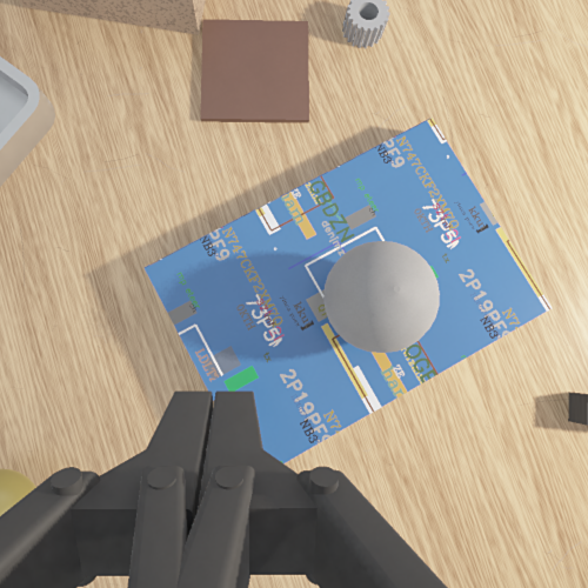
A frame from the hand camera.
With respect to the fingers, the ball located at (381, 296) is located on the right.
The tile located at (254, 71) is located 32 centimetres from the end effector's fingertips.
From the lens, the gear located at (362, 28) is about 34 centimetres away.
To center the gear located at (362, 28) on the tool axis, the gripper moves 9 centimetres right and 13 centimetres up.
According to the wrist camera, point (115, 127) sits relative to the claw's center line at 6 centimetres up.
The side of the gripper that the book located at (284, 266) is on is the right.
You point straight at point (465, 196) after moving 15 centimetres right and 1 centimetre up.
In the pointing direction, the distance still to close between the jaws and the ball located at (381, 296) is 14 centimetres.
